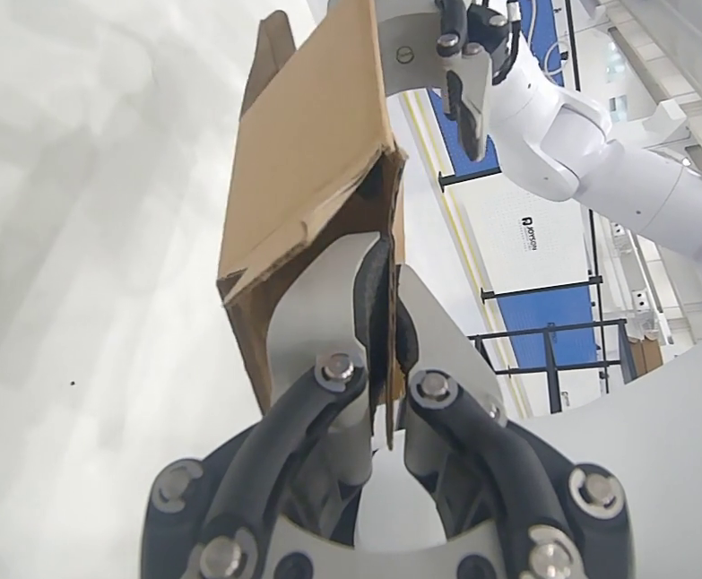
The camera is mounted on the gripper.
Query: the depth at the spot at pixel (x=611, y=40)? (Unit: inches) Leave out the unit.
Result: 205.4
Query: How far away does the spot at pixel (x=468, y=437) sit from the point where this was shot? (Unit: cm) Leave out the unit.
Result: 7.7
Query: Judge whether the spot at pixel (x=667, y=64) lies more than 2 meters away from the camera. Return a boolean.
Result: True
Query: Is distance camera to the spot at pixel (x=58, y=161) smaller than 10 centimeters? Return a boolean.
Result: False
